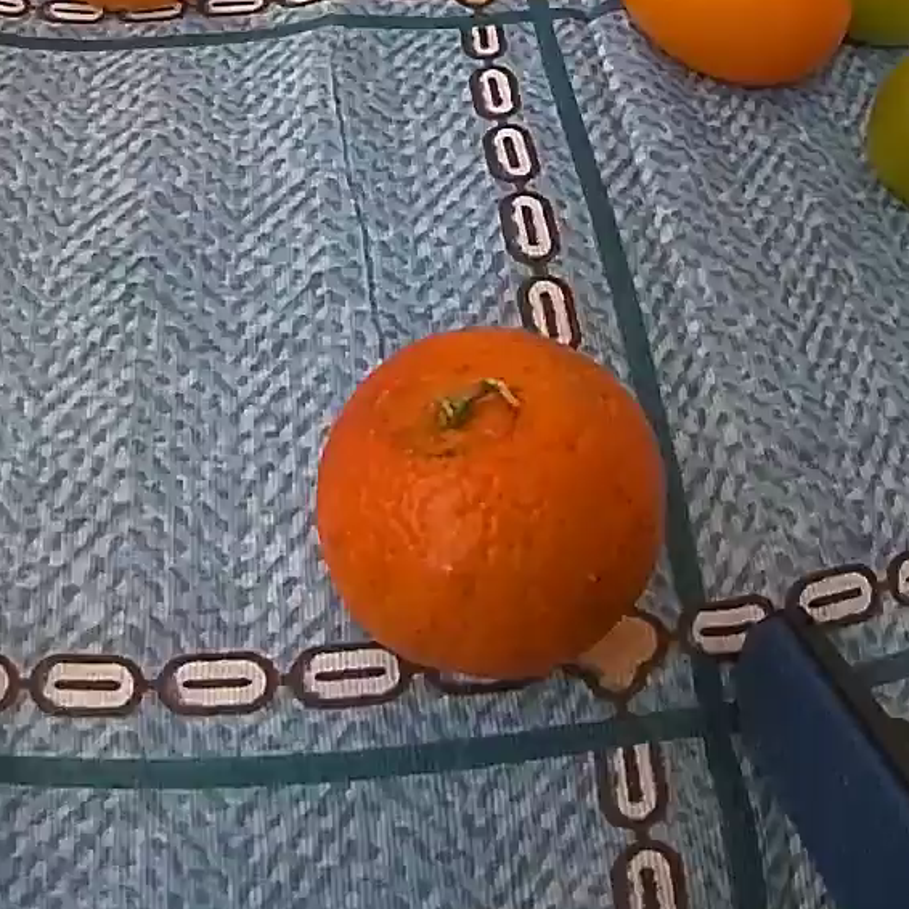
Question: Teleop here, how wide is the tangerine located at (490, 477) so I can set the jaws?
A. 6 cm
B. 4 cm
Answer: B. 4 cm

